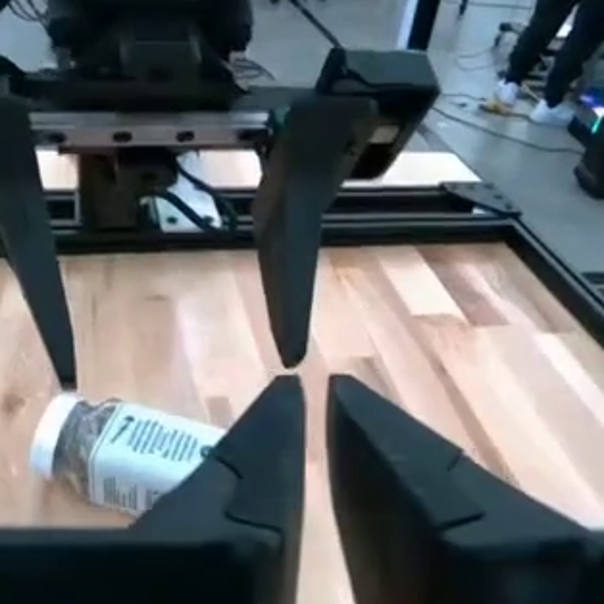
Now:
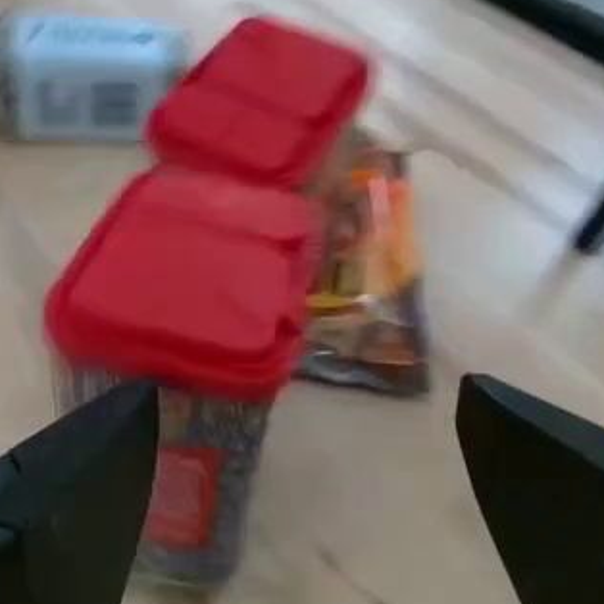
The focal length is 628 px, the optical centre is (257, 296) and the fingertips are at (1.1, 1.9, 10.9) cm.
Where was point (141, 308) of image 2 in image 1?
out of view
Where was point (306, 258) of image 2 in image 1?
out of view
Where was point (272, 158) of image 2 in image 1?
out of view
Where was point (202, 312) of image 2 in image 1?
out of view
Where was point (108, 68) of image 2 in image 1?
[155, 481]
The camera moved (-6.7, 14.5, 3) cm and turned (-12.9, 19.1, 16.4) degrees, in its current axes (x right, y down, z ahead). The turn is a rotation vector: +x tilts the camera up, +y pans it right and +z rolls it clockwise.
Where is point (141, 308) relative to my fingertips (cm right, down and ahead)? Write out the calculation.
Same point in image 1: out of view, so can't triangulate
Depth ≈ 11.9 cm
Right of the camera = (x - centre x) · depth / focal length = (141 - 257) · 11.9 / 628 = -2.2 cm
Down from the camera = (y - centre y) · depth / focal length = (308 - 296) · 11.9 / 628 = 0.2 cm
From the fingertips = (right, down, depth) - fingertips = (-2.2, 0.2, 11.9) - (1.1, 1.9, 10.9) = (-3.3, -1.7, 1.0) cm
Between the fingers? maybe
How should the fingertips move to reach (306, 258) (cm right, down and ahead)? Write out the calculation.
Same point in image 1: out of view, so can't triangulate
Depth ≈ 13.6 cm
Right of the camera = (x - centre x) · depth / focal length = (306 - 257) · 13.6 / 628 = 1.1 cm
Down from the camera = (y - centre y) · depth / focal length = (258 - 296) · 13.6 / 628 = -0.8 cm
From the fingertips = (right, down, depth) - fingertips = (1.1, -0.8, 13.6) - (1.1, 1.9, 10.9) = (0.0, -2.7, 2.7) cm
Between the fingers? no
